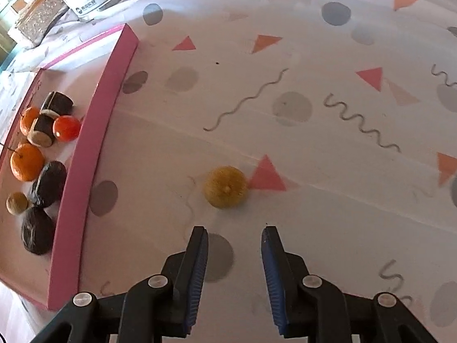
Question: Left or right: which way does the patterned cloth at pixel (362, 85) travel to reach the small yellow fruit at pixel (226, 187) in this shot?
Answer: left

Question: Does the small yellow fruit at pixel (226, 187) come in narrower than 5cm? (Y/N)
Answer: Y

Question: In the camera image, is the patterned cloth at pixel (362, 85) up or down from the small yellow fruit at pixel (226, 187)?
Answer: up

